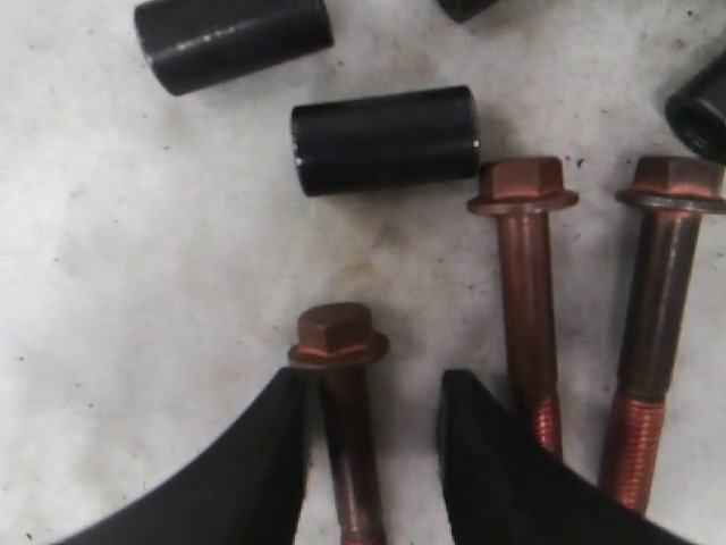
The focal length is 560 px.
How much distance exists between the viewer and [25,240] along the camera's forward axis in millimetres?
122

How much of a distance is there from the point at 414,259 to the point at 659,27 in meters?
0.067

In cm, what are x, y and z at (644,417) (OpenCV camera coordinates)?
(5.5, 3.3, 11.1)

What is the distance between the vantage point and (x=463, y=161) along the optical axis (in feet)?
0.336

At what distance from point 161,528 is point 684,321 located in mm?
106

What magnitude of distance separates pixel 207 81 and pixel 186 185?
23mm

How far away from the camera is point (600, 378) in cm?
12.0

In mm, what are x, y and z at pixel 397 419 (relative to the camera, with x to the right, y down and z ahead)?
(7, 37, 123)

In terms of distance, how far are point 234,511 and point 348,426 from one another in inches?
1.61

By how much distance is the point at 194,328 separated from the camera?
0.401ft

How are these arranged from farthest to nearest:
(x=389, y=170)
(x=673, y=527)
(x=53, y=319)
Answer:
1. (x=53, y=319)
2. (x=389, y=170)
3. (x=673, y=527)

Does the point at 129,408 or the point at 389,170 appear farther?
the point at 129,408

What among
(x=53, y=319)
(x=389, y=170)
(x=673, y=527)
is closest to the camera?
(x=673, y=527)

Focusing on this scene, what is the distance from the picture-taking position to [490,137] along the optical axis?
0.116 metres

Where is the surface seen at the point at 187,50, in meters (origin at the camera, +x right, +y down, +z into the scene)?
(-0.032, -0.036, 0.102)

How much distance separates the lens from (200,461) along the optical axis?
8.0 centimetres

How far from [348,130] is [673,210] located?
60 millimetres

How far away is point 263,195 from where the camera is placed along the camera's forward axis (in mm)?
119

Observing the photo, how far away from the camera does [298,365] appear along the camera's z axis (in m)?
0.108

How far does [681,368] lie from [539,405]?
1.31 inches

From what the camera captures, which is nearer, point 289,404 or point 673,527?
point 673,527

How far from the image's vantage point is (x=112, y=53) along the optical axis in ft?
0.384

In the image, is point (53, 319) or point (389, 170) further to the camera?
point (53, 319)
